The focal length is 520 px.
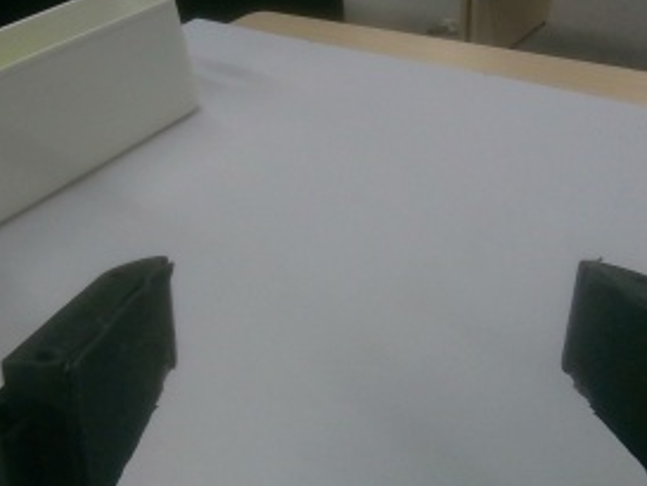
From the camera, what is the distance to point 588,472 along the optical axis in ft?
0.617

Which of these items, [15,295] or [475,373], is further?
[15,295]

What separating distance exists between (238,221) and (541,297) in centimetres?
18.3

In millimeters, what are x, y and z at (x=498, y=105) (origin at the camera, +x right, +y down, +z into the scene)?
(133, -105, 393)

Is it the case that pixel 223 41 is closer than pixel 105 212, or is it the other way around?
pixel 105 212

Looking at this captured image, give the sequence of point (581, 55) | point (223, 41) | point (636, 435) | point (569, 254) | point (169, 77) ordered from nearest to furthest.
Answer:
point (636, 435)
point (569, 254)
point (169, 77)
point (223, 41)
point (581, 55)

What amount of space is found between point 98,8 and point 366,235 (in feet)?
1.069

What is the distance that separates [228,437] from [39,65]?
277mm

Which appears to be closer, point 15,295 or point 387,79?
point 15,295

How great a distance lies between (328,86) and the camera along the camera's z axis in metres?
0.457

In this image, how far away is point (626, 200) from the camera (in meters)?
0.294

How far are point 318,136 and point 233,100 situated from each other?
11.0 cm

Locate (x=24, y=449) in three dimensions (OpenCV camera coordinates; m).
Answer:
(-0.037, 0.025, 0.062)

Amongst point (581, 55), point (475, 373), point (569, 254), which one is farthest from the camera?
point (581, 55)

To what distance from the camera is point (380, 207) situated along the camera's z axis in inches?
12.61

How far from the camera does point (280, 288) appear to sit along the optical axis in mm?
281

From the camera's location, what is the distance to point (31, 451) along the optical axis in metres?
0.064

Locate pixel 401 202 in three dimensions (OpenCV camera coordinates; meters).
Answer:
(0.048, -0.025, 0.321)

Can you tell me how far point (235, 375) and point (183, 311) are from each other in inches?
2.17

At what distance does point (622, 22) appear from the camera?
2051 mm

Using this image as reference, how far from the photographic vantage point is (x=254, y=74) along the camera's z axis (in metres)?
0.498

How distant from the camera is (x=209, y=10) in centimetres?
149.4

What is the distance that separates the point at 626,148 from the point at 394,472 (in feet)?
0.858
